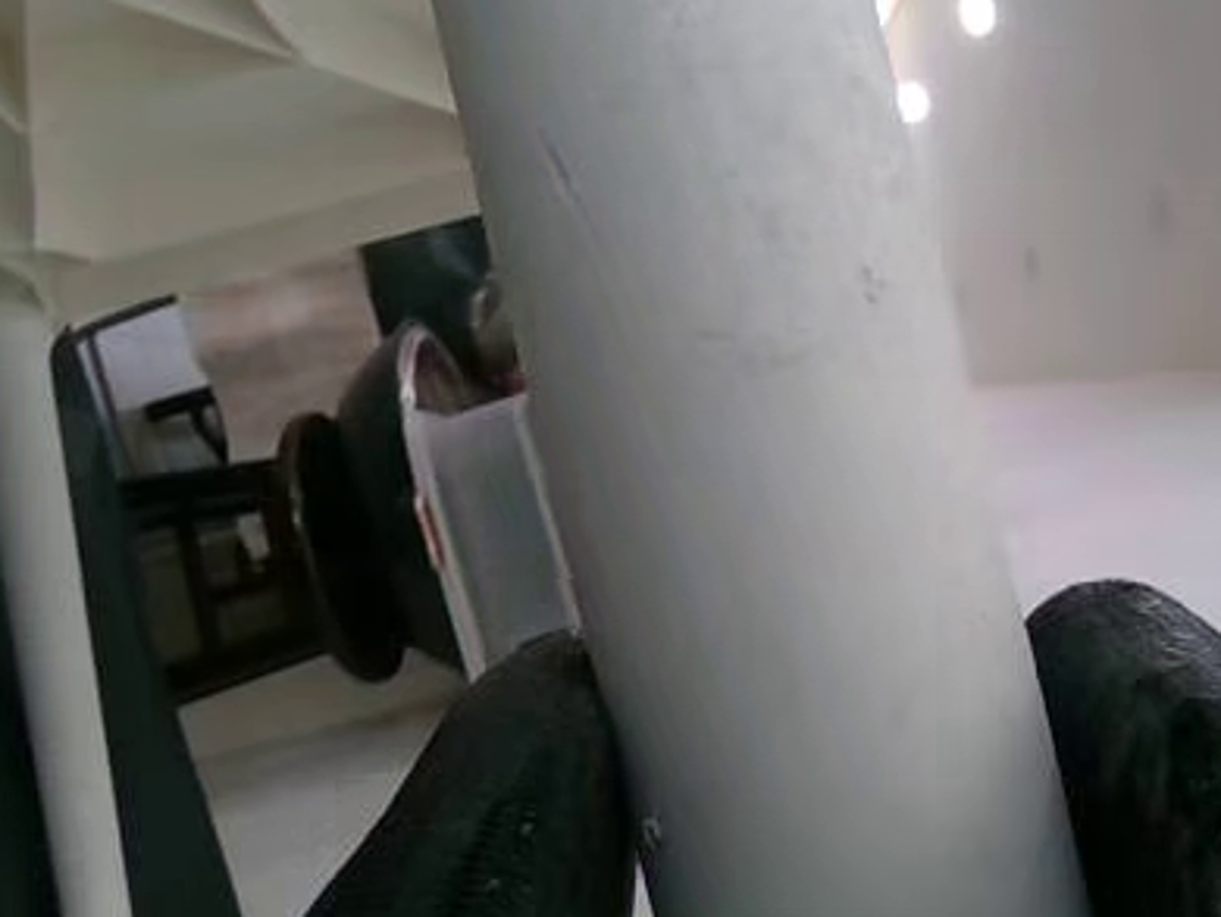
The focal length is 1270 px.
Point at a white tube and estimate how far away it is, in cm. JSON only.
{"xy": [662, 42], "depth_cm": 7.3}
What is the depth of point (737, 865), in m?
0.077
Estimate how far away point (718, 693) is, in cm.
7.7
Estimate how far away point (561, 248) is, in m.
0.076
